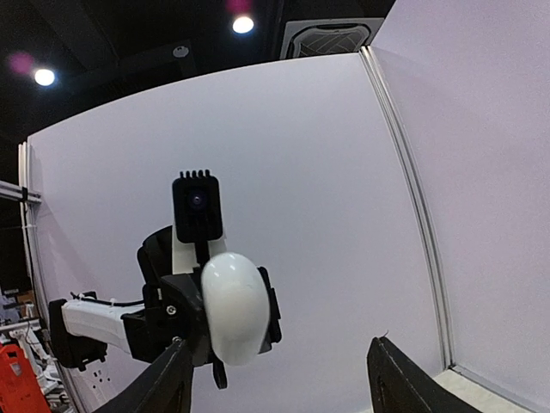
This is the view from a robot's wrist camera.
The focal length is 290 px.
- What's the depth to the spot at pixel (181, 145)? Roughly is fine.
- Close to 68cm.
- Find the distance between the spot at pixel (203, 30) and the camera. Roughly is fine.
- About 222cm from the camera.
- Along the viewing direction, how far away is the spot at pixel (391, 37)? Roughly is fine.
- That's 64cm.
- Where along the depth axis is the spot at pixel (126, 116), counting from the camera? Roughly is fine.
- About 68cm from the camera.
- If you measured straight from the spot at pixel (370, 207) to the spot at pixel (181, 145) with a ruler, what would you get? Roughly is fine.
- It comes to 49cm.
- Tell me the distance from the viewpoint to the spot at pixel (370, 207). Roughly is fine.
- About 71cm from the camera.
